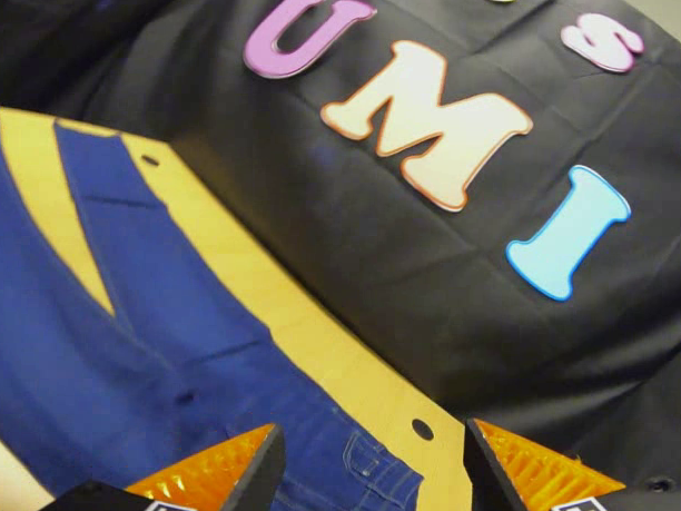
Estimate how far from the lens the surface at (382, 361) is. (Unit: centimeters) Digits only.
71.7
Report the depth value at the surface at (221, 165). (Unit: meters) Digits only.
0.758
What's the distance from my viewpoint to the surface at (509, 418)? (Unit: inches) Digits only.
27.5
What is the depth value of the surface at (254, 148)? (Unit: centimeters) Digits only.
72.3
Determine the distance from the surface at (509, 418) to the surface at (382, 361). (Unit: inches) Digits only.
14.3
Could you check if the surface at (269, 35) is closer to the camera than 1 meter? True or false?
true
